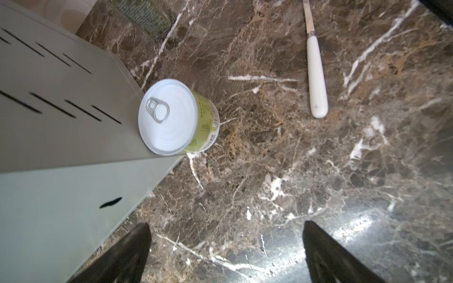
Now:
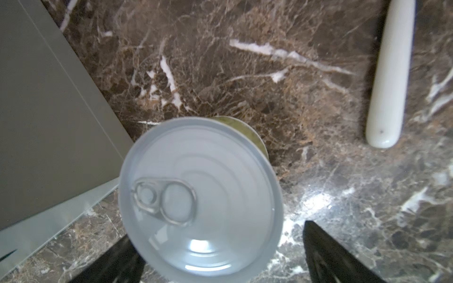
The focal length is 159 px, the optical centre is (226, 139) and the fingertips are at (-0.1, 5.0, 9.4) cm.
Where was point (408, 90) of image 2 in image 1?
[330, 82]
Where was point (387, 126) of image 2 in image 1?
[318, 103]
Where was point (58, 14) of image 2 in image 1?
[140, 81]
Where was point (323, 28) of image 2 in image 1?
[276, 61]
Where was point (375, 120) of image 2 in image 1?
[312, 101]
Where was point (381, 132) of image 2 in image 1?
[316, 107]
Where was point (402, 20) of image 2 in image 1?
[313, 49]
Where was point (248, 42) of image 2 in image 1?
[237, 75]
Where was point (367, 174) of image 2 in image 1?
[321, 137]
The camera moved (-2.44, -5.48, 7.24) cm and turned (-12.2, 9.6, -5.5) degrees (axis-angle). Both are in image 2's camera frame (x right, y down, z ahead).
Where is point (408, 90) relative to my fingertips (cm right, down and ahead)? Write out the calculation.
Same point in image 1: (330, 82)
Lens distortion: small
Without the rotation = (330, 82) rotated by (12.2, -9.6, 5.5) degrees = (309, 57)
Shift in x = 309 − 408 = -99 px
Pixels from centre = 309 − 226 = 83 px
Depth = (focal length × move right − pixels from centre × move ahead) / shift = (159 × (-2.44) − 83 × 7.24) / (-99) = (-387.96 − 600.92) / (-99) = -988.88 / (-99) = 10.0 cm
Right of the camera ≈ 11.5 cm
Down from the camera ≈ -2.9 cm
From the fingertips = (right, down, depth) − fingertips = (11.5, -2.9, 10.0) − (-0.1, 5.0, 9.4) = (11.6, -7.9, 0.6) cm
Would closing now pinch that exact spot? no
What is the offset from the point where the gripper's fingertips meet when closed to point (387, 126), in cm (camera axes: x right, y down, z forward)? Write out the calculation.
Same point in image 1: (318, 103)
Lens distortion: small
Without the rotation = (318, 103) rotated by (12.2, -9.6, 5.5) degrees = (294, 78)
Shift in x = 294 − 387 = -93 px
Pixels from centre = 294 − 226 = 68 px
Depth = (focal length × move right − pixels from centre × move ahead) / shift = (159 × (-2.44) − 68 × 7.24) / (-93) = (-387.96 − 492.32) / (-93) = -880.28 / (-93) = 9.5 cm
Right of the camera = (x − centre x) × depth / focal length = (387 − 226) × 9.5 / 159 = 9.6 cm
Down from the camera = (y − centre y) × depth / focal length = (126 − 139) × 9.5 / 159 = -0.8 cm
From the fingertips = (right, down, depth) − fingertips = (9.6, -0.8, 9.5) − (-0.1, 5.0, 9.4) = (9.7, -5.8, 0.1) cm
Would closing now pinch that exact spot? no
